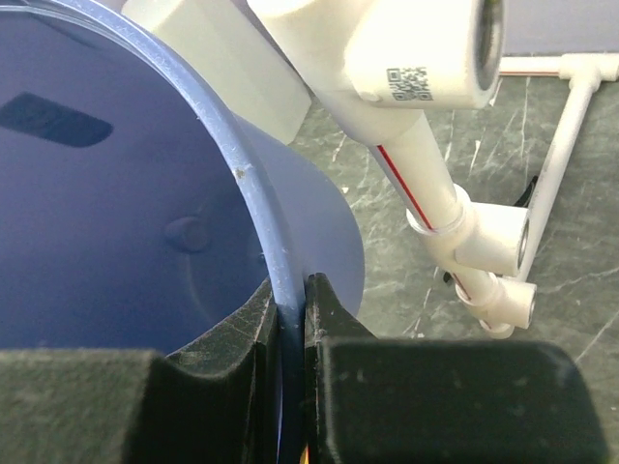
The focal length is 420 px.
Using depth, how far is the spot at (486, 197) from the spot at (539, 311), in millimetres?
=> 162
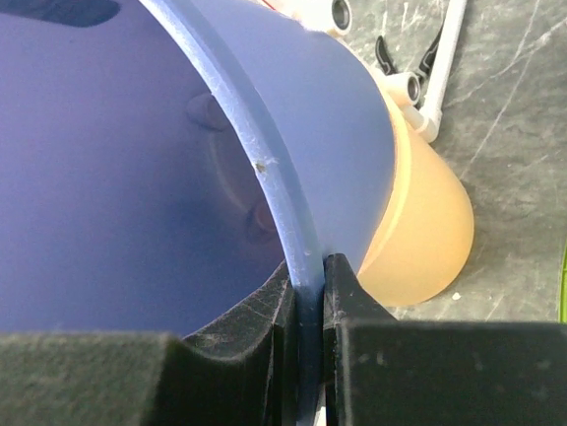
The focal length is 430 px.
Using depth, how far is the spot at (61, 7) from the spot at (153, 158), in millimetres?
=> 113
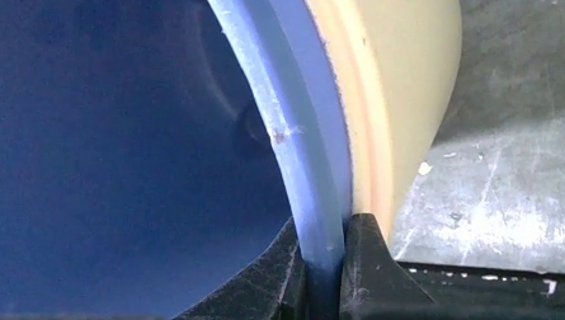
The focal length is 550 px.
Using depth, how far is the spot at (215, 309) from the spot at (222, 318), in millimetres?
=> 5
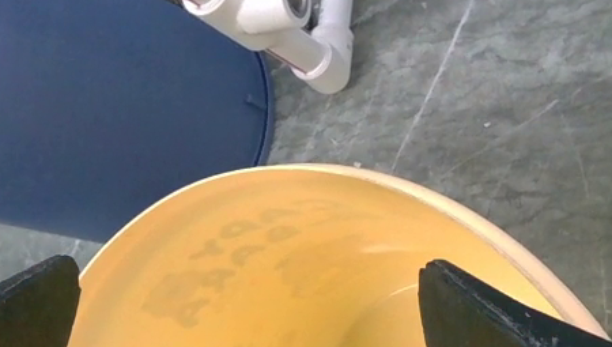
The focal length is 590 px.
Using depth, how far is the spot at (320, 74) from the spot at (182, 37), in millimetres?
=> 101
